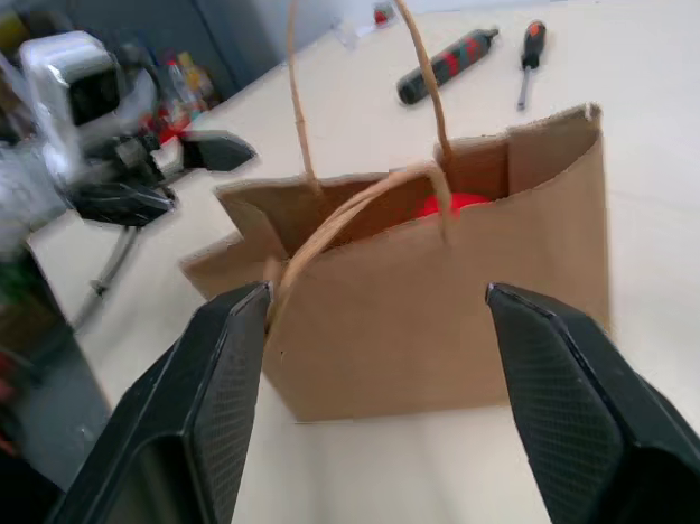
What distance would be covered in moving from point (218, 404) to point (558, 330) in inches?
2.16

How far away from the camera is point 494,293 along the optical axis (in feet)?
0.33

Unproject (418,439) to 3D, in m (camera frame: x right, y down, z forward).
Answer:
(0.039, 0.101, 0.250)

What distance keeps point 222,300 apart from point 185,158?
0.26m

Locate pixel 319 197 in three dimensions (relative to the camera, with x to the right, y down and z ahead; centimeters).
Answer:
(-1.4, -3.0, 20.9)

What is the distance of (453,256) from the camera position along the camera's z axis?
171mm

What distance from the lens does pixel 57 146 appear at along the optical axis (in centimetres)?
25.7

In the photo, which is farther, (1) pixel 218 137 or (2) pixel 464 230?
(1) pixel 218 137

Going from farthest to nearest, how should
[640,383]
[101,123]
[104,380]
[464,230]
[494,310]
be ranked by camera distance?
[104,380]
[101,123]
[464,230]
[494,310]
[640,383]

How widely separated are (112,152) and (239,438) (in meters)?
0.26

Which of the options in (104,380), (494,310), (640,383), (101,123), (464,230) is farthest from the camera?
(104,380)

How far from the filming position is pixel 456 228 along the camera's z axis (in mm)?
164

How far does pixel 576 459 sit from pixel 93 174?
0.30 meters

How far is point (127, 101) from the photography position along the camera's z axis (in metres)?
0.26

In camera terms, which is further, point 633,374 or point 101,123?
point 101,123

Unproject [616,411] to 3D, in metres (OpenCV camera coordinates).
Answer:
(0.035, 0.020, 0.058)

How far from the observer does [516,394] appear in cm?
8.9

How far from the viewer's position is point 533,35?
51.2 centimetres

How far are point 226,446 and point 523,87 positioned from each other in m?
0.51

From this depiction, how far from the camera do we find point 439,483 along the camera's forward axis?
230 mm

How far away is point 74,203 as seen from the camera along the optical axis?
27.4 centimetres

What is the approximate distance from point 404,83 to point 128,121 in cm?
36.7

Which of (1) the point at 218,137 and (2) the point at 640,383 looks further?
(1) the point at 218,137
